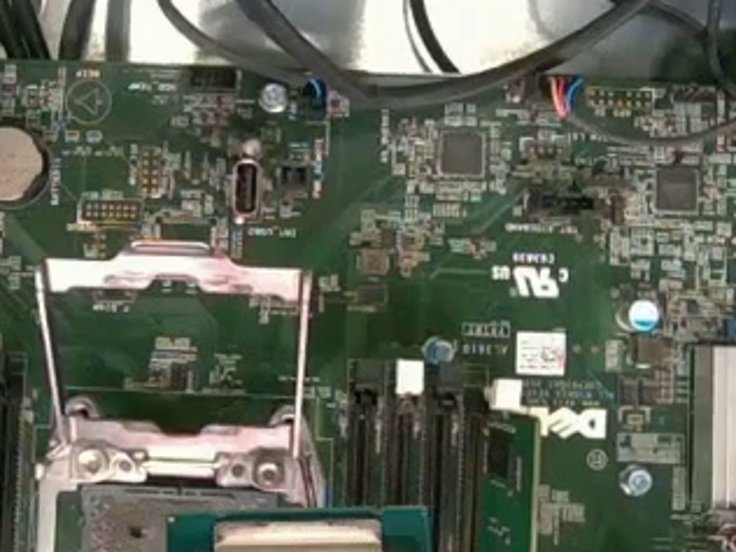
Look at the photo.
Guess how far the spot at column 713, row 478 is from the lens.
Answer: Roughly 245mm from the viewpoint.
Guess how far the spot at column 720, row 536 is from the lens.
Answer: Roughly 257mm from the viewpoint.
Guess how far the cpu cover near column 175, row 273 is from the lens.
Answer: Roughly 243mm from the viewpoint.
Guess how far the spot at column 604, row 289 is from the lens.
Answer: Roughly 258mm from the viewpoint.
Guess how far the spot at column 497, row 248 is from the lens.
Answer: Roughly 256mm from the viewpoint.
